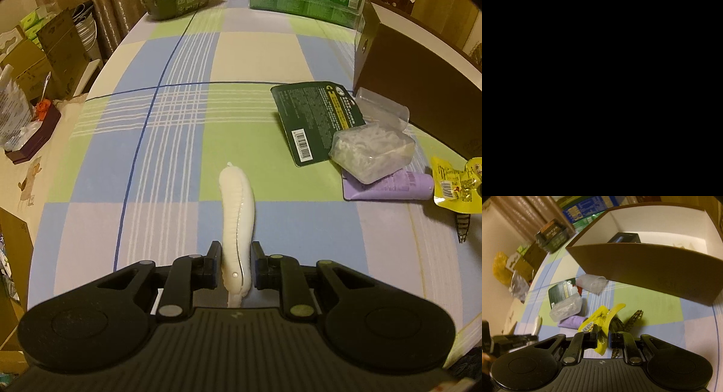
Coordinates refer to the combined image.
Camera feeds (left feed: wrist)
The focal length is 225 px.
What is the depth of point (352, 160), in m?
0.18
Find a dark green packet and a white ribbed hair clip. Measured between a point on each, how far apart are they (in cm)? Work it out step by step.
Dark green packet: pixel (313, 120), depth ≈ 21.2 cm
White ribbed hair clip: pixel (237, 220), depth ≈ 15.8 cm
Difference in the image plane ≈ 12.1 cm
Depth difference = 21.2 − 15.8 = 5.4 cm
Straight-line distance = √(difference in the image plane² + depth difference²) = √(12.1² + 5.4²) = 13.3 cm
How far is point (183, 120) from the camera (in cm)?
23.7
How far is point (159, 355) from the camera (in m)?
0.04
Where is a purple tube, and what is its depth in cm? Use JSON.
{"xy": [388, 187], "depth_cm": 18.0}
